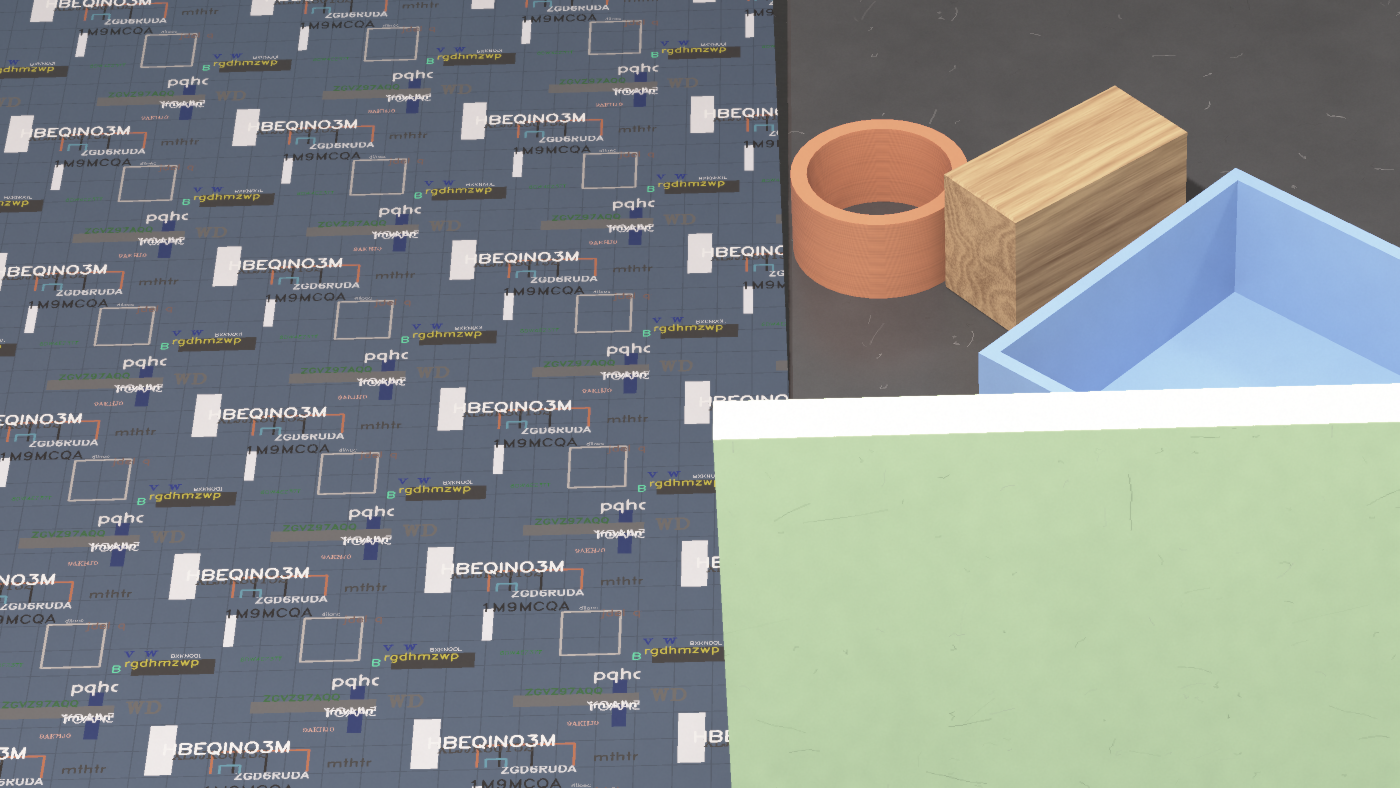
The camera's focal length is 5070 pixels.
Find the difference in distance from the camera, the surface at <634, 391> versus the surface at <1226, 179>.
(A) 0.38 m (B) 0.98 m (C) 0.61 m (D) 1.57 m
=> (B) 0.98 m
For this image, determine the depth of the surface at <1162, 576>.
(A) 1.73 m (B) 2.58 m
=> (A) 1.73 m
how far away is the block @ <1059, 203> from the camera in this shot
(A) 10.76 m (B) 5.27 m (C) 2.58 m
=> (C) 2.58 m
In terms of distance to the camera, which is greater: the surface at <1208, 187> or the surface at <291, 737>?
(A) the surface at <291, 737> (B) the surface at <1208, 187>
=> (A) the surface at <291, 737>
